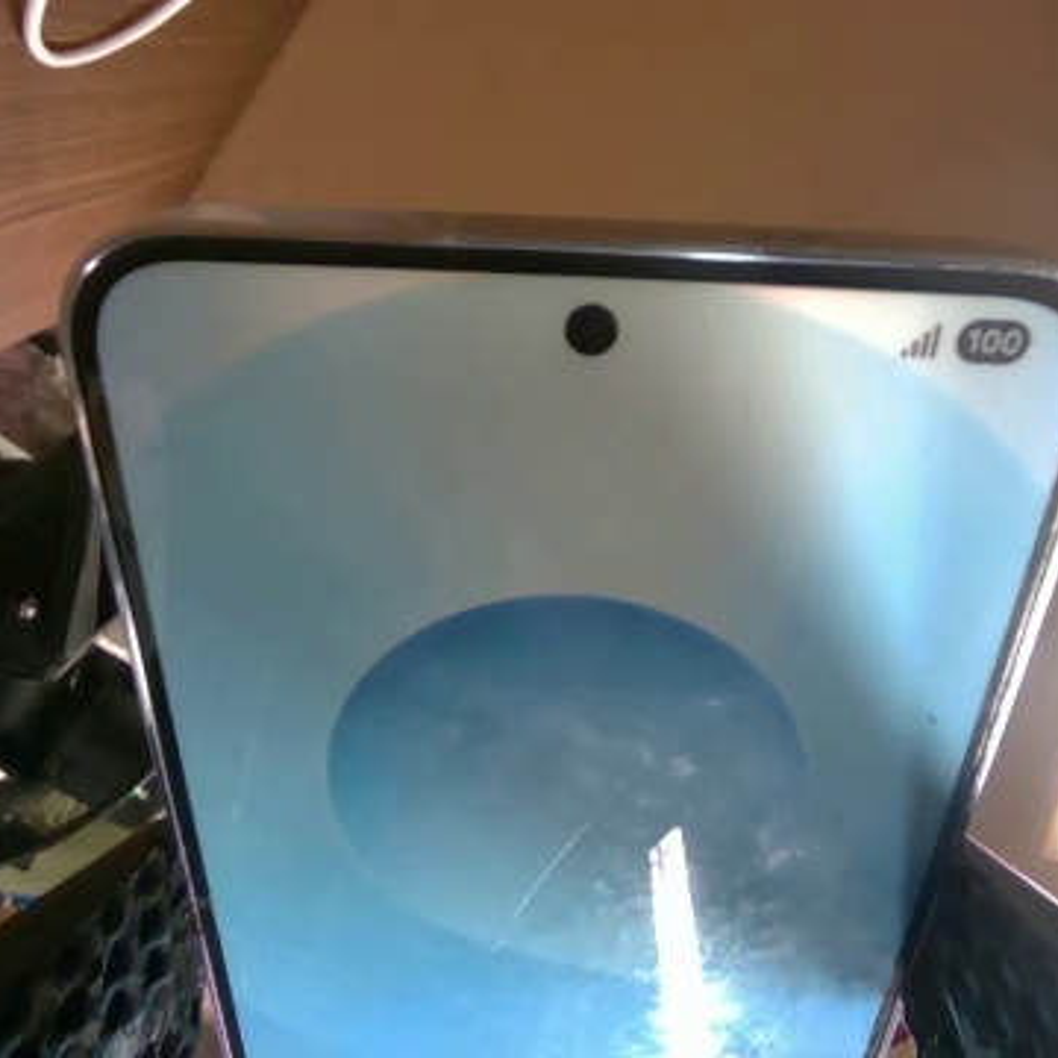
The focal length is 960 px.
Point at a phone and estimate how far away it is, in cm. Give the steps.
Pixel: (592, 515)
Edge pixels: (136, 642), (1030, 642)
Apparent span = 1030 - 136 = 894 px
Real span ~ 7.2 cm
Depth = focal length * real span / apparent span = 960 * 7.2 / 894 = 7.7 cm
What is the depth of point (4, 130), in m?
0.513
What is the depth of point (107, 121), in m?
0.611
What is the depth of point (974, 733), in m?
0.080
